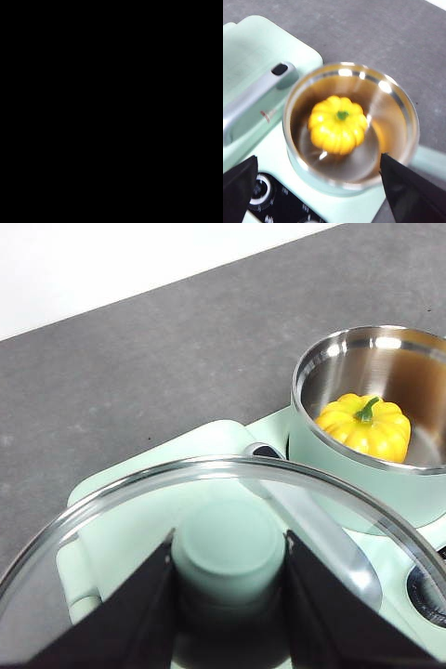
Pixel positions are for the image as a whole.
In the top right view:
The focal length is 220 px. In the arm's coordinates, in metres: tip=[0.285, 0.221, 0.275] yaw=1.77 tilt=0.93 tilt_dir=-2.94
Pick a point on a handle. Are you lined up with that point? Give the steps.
Handle: at (249, 106)
Going straight down, the gripper lands at: (315, 212)
Gap right in the picture ≈ -0.085 m
Gap up in the picture ≈ 0.107 m
Picture right, in the arm's axes = (cos(yaw), sin(yaw)) = (cos(1.77), sin(1.77)) = (-0.198, 0.980)
Picture up, in the arm's axes = (-sin(yaw), cos(yaw)) = (-0.980, -0.198)
Move = gap right × picture right + gap up × picture up = -0.085 × (-0.198, 0.980) + 0.107 × (-0.980, -0.198) = (-0.088, -0.104) m
Target = tip + move = (0.285, 0.221) + (-0.088, -0.104) = (0.197, 0.117) m
Length of the move = √((-0.088)² + (-0.104)²) = 0.136 m
Lined up (within 0.02 m)? 0.136 ≥ 0.02, so no
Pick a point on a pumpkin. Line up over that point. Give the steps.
Pumpkin: at (337, 124)
Going straight down, the gripper lands at: (315, 212)
Gap right in the picture ≈ 0.026 m
Gap up in the picture ≈ 0.097 m
Picture right, in the arm's axes = (cos(yaw), sin(yaw)) = (cos(1.77), sin(1.77)) = (-0.198, 0.980)
Picture up, in the arm's axes = (-sin(yaw), cos(yaw)) = (-0.980, -0.198)
Move = gap right × picture right + gap up × picture up = 0.026 × (-0.198, 0.980) + 0.097 × (-0.980, -0.198) = (-0.100, 0.006) m
Target = tip + move = (0.285, 0.221) + (-0.100, 0.006) = (0.185, 0.227) m
Length of the move = √((-0.100)² + 0.006²) = 0.100 m
Already lined up (within 0.02 m)? 0.100 ≥ 0.02, so no
